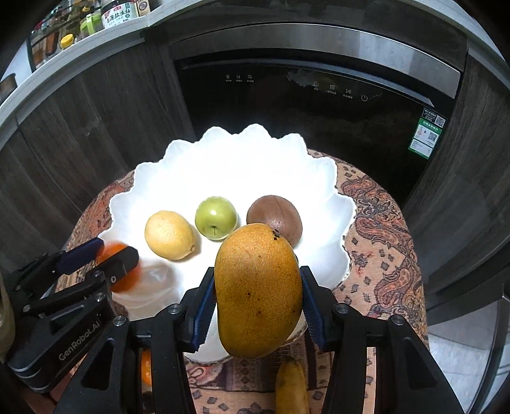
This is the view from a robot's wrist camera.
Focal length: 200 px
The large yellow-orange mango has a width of 4.5 cm.
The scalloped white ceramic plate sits 27.4 cm from the camera.
